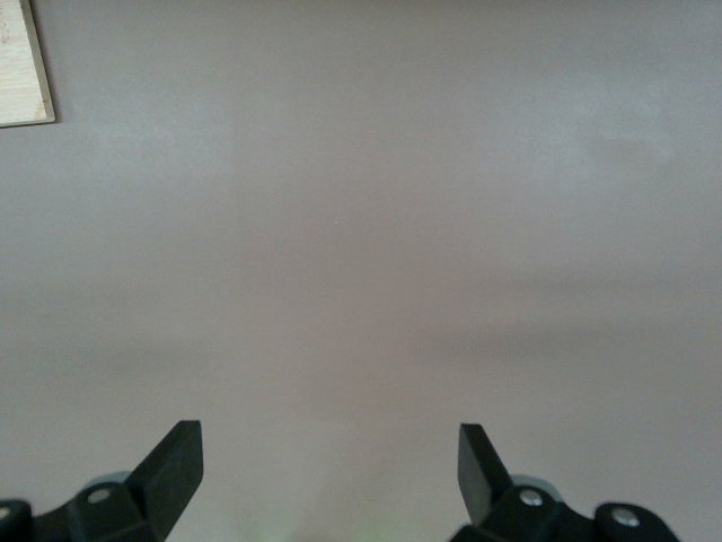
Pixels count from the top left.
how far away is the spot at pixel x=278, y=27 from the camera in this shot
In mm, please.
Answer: 525 millimetres
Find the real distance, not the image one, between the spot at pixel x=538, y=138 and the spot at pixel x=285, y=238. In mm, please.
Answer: 353 millimetres
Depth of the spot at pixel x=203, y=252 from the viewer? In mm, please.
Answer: 584 millimetres
